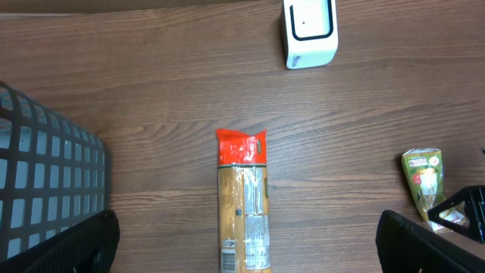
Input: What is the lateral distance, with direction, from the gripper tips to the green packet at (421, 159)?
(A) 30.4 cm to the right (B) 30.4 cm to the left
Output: A
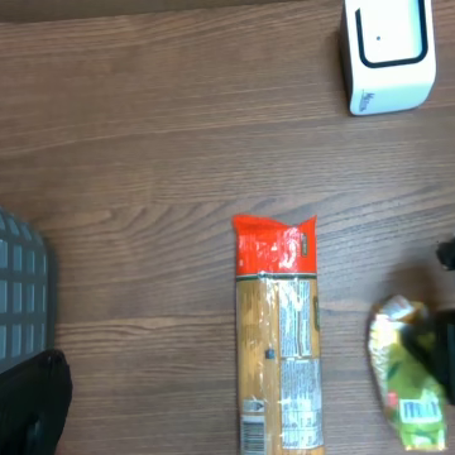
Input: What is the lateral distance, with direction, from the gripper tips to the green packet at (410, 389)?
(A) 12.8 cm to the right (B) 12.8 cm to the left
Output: A
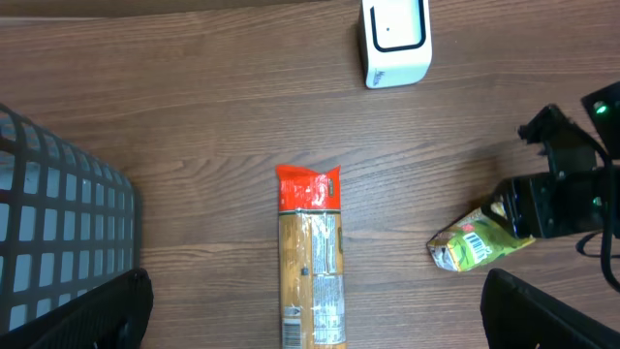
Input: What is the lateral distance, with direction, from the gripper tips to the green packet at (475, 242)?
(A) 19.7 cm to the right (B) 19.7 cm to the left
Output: A
